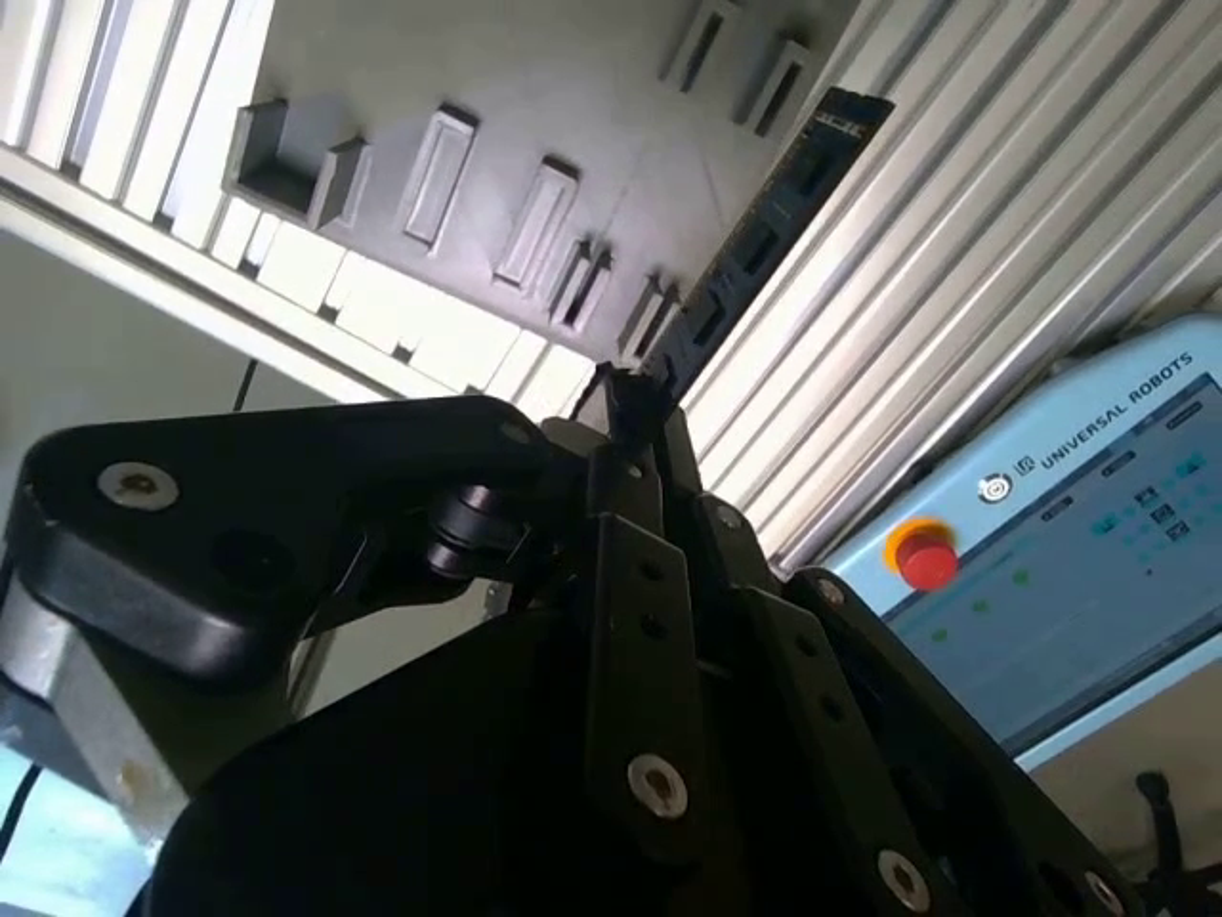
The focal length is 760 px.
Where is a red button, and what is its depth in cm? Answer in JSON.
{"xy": [927, 558], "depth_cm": 37.9}
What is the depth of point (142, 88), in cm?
31.3
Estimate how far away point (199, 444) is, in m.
0.08
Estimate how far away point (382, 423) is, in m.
0.10
